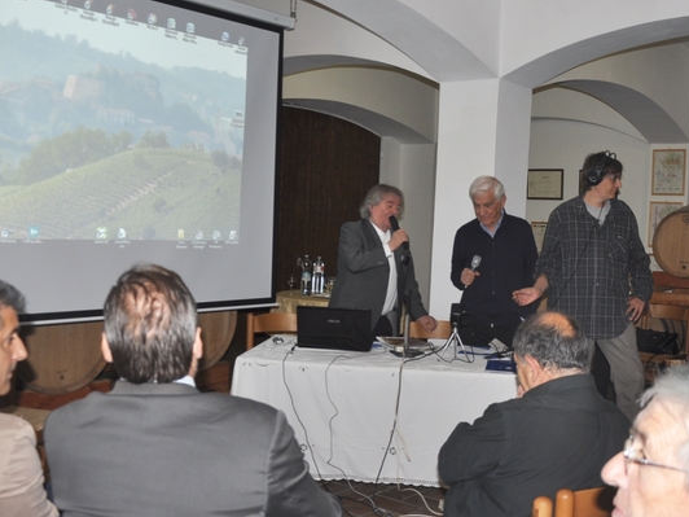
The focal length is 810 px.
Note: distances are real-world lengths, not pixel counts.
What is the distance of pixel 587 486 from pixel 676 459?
1166 mm

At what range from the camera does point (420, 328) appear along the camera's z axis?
4617 mm

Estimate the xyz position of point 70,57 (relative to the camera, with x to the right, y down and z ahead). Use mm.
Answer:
(-1216, -892, 3599)

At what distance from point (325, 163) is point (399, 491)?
214 inches

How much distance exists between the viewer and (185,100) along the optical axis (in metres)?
4.03

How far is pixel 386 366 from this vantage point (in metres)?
3.72

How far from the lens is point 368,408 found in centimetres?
376

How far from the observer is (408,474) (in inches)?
148

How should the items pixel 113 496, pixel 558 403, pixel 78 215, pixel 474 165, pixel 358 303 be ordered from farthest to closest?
pixel 474 165
pixel 358 303
pixel 78 215
pixel 558 403
pixel 113 496

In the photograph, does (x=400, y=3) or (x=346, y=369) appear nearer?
(x=346, y=369)

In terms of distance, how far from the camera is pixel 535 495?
219 centimetres

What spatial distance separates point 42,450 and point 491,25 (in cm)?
373

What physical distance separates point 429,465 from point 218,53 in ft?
7.58

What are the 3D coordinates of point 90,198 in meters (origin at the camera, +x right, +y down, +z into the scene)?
(-1.17, -0.28, 3.74)

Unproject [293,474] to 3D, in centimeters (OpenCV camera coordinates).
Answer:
(-11, 46, 171)

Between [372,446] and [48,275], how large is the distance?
5.46 feet

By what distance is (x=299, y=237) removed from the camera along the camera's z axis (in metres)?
8.86

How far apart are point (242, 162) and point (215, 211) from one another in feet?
1.04

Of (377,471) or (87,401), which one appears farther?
(377,471)

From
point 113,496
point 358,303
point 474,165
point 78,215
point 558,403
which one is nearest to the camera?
point 113,496

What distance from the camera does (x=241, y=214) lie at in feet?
14.4

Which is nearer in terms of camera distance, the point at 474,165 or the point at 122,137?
the point at 122,137

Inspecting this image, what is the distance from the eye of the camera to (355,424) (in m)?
3.79
